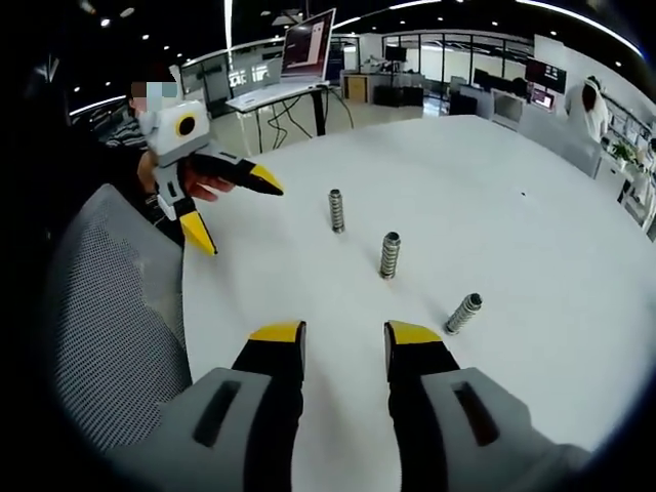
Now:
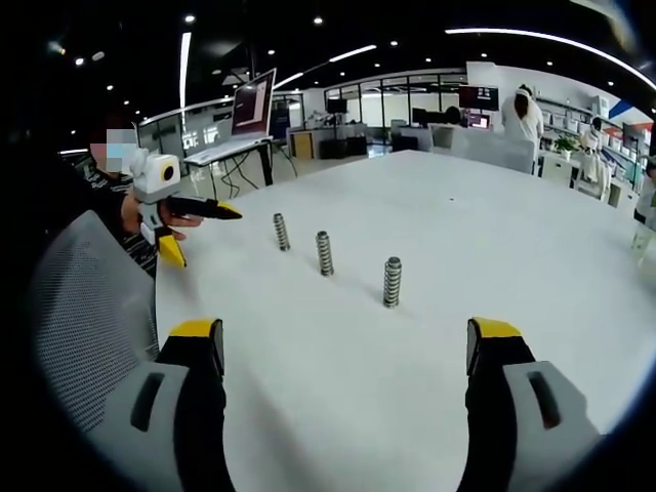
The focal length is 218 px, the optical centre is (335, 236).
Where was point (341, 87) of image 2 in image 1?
[401, 35]
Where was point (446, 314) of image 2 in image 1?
[495, 354]
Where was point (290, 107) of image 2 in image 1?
[345, 49]
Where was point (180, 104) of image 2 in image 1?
[226, 44]
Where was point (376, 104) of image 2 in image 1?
[436, 57]
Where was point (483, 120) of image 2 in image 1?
[547, 99]
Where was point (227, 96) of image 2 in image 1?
[277, 36]
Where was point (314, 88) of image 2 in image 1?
[371, 33]
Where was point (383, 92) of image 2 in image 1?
[445, 47]
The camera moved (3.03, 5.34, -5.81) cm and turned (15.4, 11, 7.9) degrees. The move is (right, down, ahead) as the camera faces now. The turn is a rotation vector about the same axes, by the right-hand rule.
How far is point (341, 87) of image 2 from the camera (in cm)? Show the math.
In image 1: (401, 35)
Lens distortion: too large to triangulate
Estimated depth ~ 513.0 cm
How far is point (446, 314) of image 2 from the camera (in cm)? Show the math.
In image 1: (495, 354)
Lens distortion: too large to triangulate
Estimated depth ~ 20.4 cm
